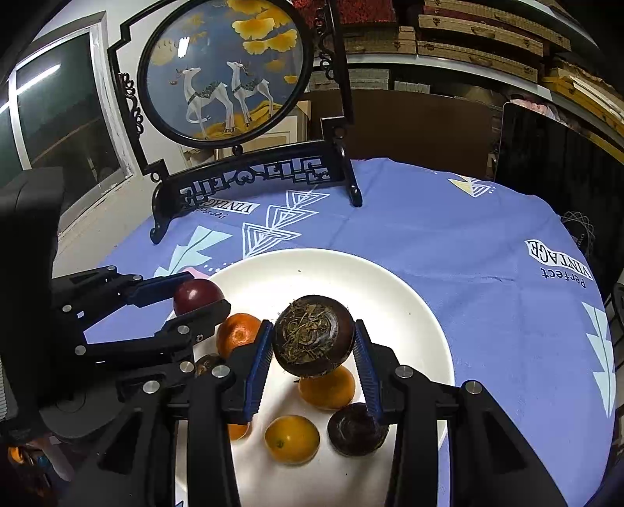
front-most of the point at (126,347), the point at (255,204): the point at (126,347)
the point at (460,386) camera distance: 16 centimeters
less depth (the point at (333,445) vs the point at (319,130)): the point at (333,445)
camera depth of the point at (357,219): 35 centimeters
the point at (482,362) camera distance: 16 centimeters
